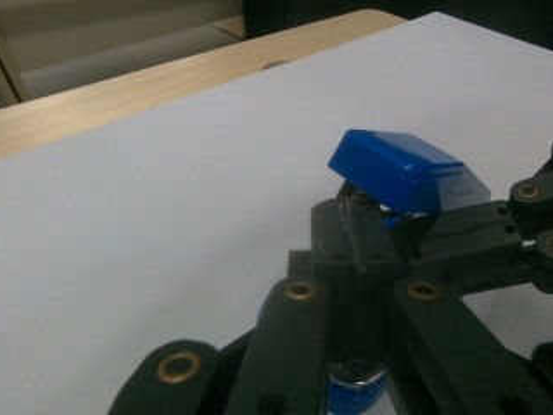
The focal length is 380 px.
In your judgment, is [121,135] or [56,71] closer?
[121,135]

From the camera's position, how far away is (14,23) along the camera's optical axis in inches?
43.90

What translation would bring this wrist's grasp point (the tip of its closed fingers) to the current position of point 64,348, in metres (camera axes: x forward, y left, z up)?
(0.038, 0.100, -0.047)

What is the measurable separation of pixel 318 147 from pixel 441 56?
210 mm

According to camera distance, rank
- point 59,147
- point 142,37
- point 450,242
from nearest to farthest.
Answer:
1. point 450,242
2. point 59,147
3. point 142,37

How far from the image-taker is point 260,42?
423 mm

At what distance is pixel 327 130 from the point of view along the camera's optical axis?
0.26 m

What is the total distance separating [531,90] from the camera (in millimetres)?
320

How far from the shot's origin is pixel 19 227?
0.19 metres

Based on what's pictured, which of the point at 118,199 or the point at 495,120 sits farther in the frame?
the point at 495,120

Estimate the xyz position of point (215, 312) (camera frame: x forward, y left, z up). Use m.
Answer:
(0.162, 0.026, -0.045)

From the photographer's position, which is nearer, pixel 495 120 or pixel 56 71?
pixel 495 120

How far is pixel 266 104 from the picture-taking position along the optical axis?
284 mm

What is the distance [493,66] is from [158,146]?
0.32 metres

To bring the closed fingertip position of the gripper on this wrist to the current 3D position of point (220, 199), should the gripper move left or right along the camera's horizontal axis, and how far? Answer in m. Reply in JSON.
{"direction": "left", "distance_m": 0.049}

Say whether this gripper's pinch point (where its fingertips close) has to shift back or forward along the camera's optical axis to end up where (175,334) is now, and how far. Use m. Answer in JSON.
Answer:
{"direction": "forward", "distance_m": 0.042}

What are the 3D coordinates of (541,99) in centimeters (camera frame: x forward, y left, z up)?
(31.0, -23.3, 9.5)

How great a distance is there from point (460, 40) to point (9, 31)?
124.0cm

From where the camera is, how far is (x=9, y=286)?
6.65 inches

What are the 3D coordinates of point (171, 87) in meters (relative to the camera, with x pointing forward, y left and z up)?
(0.341, 0.092, 0.107)

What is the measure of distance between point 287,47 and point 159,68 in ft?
0.46

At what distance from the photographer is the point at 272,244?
7.45 inches

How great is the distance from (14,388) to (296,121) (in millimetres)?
210

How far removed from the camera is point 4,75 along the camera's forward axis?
3.798 ft

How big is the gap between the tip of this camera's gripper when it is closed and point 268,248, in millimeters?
79

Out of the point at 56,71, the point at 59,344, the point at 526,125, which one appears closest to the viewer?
the point at 59,344

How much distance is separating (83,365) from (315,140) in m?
0.18
